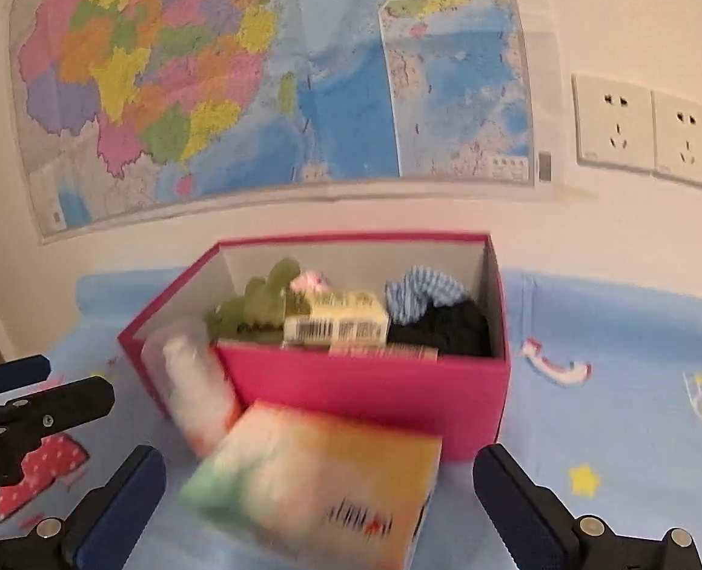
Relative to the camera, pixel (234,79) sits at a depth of 0.361 m.
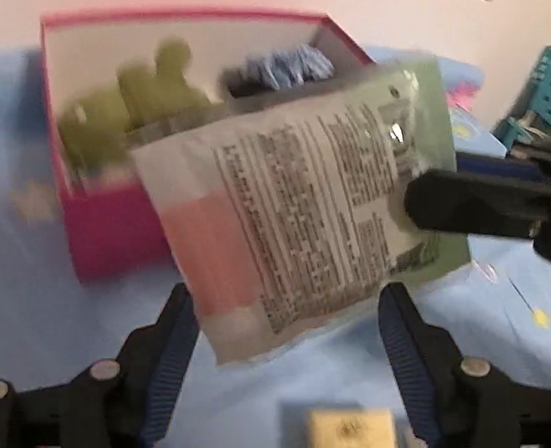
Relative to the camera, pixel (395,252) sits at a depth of 0.118 m.
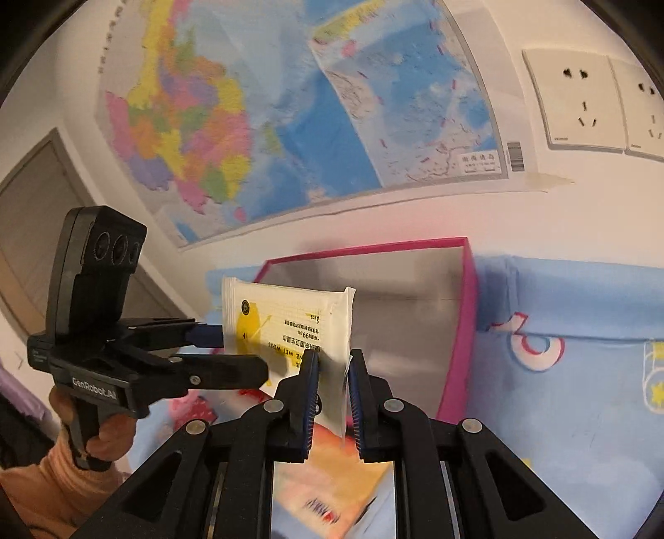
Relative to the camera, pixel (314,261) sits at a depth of 0.331 m.
